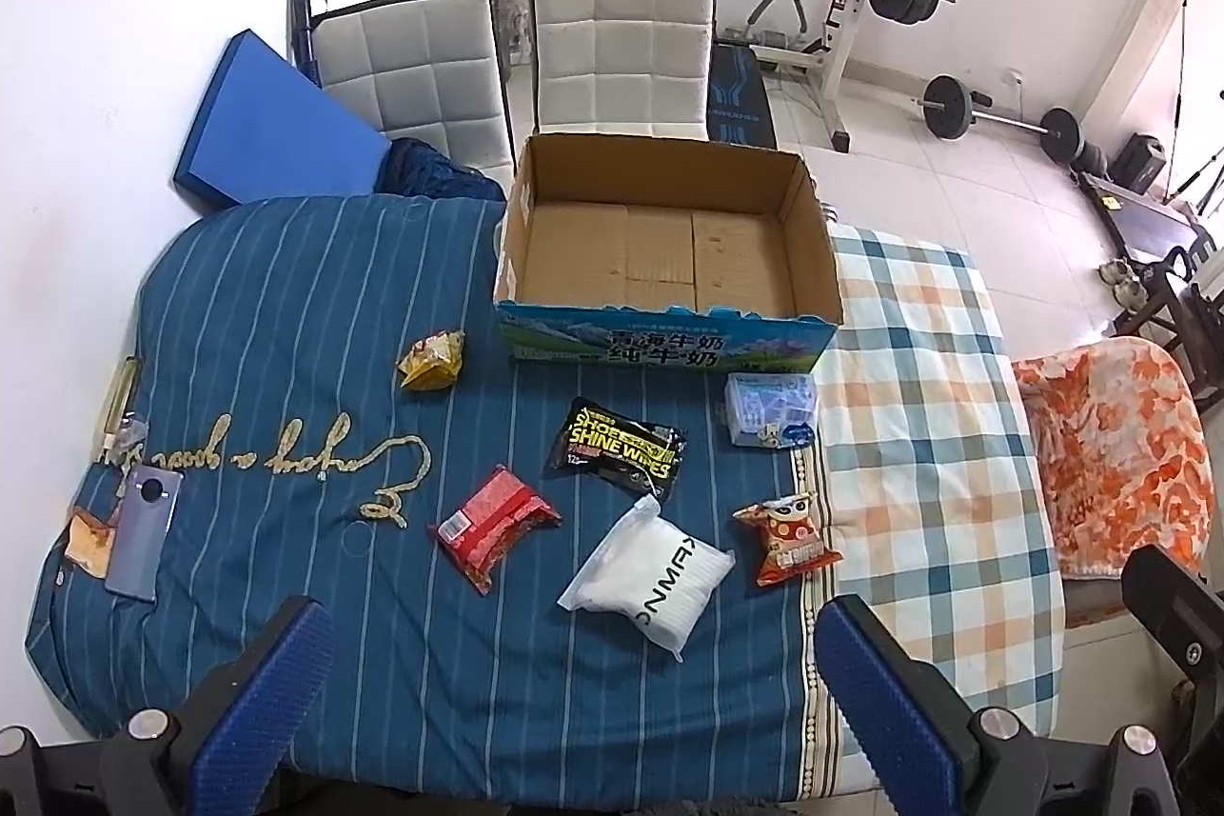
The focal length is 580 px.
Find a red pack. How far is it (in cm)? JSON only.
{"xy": [495, 526], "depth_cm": 49.0}
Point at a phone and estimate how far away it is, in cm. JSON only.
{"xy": [143, 533], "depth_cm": 47.5}
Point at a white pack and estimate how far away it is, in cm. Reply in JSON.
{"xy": [650, 576], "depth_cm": 44.7}
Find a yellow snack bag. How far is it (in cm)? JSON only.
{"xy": [433, 359], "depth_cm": 53.4}
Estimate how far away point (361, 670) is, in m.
0.45
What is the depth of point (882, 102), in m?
1.89
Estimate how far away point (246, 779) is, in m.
0.07
